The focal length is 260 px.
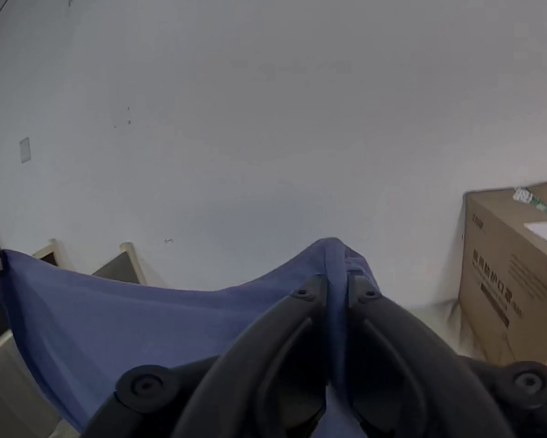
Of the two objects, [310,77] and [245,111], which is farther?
[245,111]

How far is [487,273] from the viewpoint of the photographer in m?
0.60

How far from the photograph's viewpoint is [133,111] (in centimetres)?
100.9

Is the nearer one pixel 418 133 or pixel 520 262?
pixel 520 262

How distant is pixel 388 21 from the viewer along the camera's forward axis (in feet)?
2.09

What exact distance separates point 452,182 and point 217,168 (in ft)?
2.90

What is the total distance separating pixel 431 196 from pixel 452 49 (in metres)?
0.54

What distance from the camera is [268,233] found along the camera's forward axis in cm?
103.2

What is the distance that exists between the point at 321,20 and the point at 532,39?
857 millimetres

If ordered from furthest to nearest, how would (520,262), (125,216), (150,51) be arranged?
(125,216) > (150,51) > (520,262)

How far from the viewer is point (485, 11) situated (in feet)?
1.64

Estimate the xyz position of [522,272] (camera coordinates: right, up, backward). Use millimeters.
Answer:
(557, -161, -413)

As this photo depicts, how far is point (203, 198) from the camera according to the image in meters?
1.05

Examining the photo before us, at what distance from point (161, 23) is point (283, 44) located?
0.57 meters

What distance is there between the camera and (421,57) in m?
0.65

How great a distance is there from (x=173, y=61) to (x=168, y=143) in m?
0.33

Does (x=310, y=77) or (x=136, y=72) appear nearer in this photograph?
(x=310, y=77)

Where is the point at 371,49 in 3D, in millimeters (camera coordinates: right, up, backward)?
(306, 557, -694)

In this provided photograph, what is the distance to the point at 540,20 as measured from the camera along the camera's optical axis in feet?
1.35

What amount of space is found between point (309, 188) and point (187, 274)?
0.72 metres

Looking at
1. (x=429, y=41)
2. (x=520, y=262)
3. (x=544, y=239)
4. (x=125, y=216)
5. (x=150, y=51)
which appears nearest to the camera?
(x=544, y=239)

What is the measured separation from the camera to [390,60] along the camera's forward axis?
2.263ft

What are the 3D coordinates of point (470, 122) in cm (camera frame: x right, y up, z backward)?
(67.9, 32.0, -68.6)
